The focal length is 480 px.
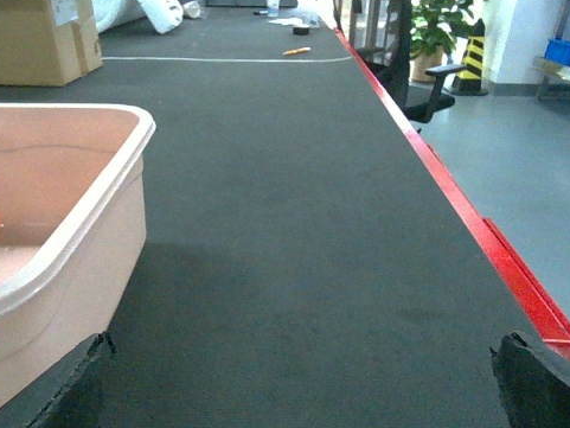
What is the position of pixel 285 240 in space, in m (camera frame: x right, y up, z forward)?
(-0.001, -0.031, 0.553)

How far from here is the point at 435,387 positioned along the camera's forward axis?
0.366m

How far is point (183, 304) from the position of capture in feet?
1.442

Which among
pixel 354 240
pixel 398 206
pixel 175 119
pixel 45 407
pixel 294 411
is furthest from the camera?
pixel 175 119

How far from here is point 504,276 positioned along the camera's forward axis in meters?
0.500

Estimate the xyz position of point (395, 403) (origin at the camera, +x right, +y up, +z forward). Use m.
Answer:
(0.082, -0.141, 0.350)

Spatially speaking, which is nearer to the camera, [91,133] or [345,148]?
[91,133]

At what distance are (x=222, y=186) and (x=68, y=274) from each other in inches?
16.05

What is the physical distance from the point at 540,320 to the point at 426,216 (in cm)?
20.7

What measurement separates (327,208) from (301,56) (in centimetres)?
106.5

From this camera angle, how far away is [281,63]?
1.466m

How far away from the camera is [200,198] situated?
643 millimetres

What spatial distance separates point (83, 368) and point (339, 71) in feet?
4.493

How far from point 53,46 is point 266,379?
3.458 ft

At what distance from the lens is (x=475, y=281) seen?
492 millimetres

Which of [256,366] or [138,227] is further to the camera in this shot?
[138,227]

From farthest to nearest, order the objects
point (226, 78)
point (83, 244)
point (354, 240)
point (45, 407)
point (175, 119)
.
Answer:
point (226, 78)
point (175, 119)
point (354, 240)
point (83, 244)
point (45, 407)

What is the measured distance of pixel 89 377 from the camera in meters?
0.084

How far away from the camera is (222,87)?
1.191 m

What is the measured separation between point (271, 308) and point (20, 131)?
0.312m

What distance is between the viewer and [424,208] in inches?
25.13

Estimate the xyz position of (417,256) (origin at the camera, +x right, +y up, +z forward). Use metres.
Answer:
(0.146, -0.048, 0.530)
